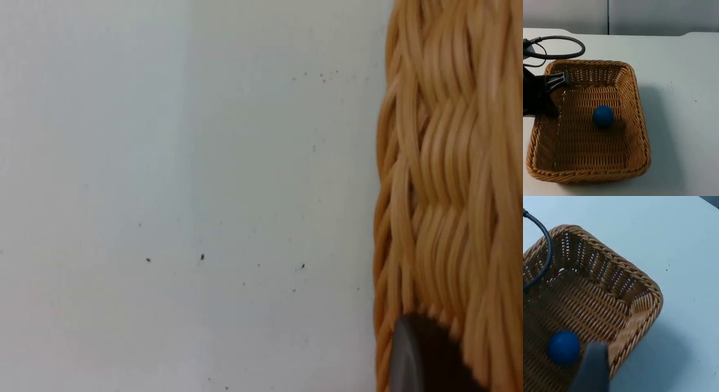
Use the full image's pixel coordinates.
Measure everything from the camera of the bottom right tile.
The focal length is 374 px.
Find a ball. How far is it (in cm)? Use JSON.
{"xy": [564, 346], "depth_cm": 48.9}
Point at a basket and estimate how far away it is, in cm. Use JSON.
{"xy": [635, 277], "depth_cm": 52.7}
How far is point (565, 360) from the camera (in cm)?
49.3
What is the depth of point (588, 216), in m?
0.662
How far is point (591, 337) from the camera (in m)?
0.537
